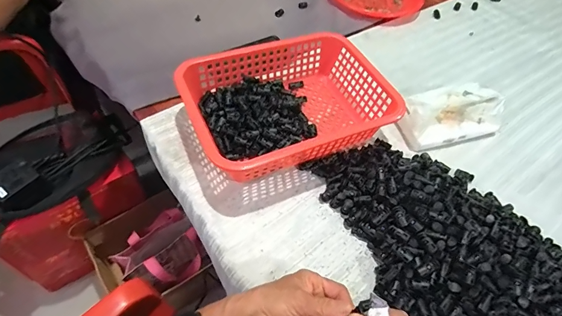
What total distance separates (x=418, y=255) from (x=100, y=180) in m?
0.599

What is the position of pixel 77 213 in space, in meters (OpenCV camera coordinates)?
(-0.417, 0.113, 0.714)

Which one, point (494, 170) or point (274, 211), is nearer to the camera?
point (274, 211)

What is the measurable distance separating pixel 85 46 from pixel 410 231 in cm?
63.0

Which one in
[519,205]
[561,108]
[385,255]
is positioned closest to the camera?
[385,255]

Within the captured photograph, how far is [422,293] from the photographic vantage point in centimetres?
39.8

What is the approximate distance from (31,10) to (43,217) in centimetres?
43.6

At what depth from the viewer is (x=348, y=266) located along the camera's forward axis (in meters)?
0.439

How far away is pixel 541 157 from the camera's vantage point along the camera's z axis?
1.876 feet

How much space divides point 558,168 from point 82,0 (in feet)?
2.899

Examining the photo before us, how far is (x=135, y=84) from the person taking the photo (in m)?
0.583

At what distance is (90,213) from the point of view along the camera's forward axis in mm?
734

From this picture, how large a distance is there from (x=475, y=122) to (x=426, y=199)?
215 millimetres

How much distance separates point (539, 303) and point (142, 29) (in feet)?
2.331

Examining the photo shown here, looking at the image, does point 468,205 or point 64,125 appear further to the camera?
point 64,125

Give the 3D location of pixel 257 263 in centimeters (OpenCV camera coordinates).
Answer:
(-2.9, 13.1, 43.1)

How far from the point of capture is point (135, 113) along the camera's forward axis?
550 mm

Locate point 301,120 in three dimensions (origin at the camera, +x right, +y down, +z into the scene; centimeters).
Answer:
(3.3, -5.9, 55.7)

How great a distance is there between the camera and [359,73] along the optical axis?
22.46 inches

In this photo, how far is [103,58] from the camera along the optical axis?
607 millimetres

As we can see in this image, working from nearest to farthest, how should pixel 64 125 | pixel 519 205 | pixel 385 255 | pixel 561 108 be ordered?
pixel 385 255 → pixel 519 205 → pixel 561 108 → pixel 64 125

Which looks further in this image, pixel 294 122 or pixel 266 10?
pixel 266 10

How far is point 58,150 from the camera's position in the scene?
70.8 centimetres
